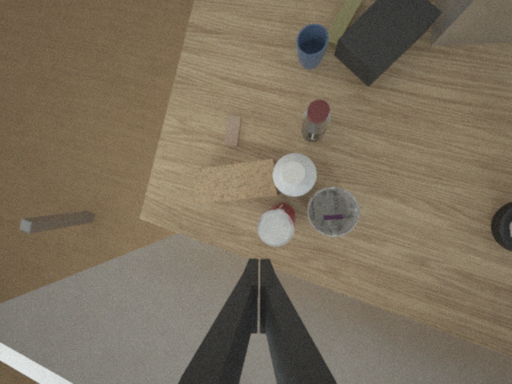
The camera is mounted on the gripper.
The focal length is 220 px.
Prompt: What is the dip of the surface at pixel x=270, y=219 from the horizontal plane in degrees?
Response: 1°

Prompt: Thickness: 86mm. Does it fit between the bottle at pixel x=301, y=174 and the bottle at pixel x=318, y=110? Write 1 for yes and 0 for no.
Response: 0

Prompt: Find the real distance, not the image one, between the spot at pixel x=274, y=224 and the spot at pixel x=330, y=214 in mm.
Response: 159mm

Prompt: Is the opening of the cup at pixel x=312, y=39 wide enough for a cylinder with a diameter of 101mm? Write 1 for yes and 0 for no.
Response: 0

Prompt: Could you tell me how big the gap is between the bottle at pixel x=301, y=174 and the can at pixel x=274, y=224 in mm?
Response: 22mm

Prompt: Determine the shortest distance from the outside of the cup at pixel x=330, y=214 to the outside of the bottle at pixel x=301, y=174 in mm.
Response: 12mm

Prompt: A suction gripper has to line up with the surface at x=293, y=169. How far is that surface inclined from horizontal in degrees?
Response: 0°

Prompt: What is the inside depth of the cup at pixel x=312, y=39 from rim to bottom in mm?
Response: 52mm

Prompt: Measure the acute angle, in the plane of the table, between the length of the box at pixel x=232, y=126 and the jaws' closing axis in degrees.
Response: 82°

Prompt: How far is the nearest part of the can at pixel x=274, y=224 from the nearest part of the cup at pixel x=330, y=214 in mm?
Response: 22mm

